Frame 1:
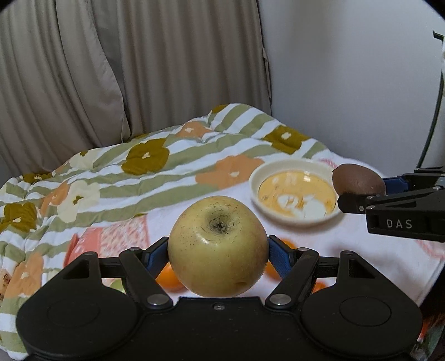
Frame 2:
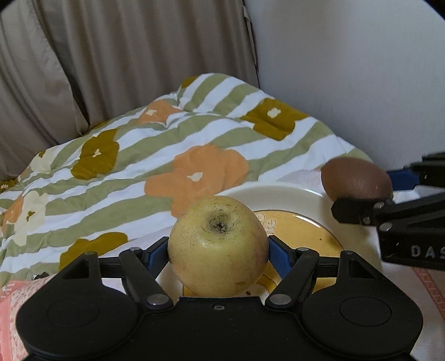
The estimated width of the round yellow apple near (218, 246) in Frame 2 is 6.2 cm.
